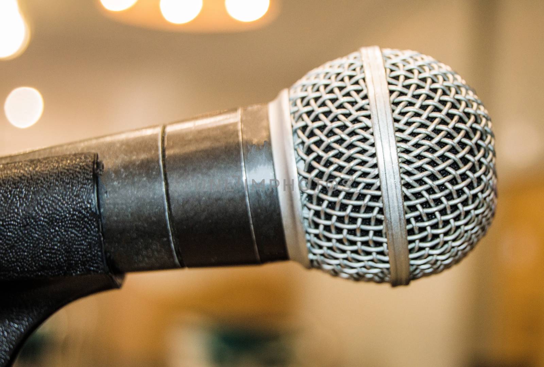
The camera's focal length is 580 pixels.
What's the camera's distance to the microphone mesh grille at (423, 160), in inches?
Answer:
Around 4.7 in.
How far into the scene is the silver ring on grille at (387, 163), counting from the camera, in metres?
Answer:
Around 0.118 m.
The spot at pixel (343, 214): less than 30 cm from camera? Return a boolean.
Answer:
True
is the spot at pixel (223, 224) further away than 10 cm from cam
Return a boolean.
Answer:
True
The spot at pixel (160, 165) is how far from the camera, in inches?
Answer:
Around 5.2 in.
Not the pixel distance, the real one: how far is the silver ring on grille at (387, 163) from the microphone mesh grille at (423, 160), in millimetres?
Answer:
Around 8 mm.
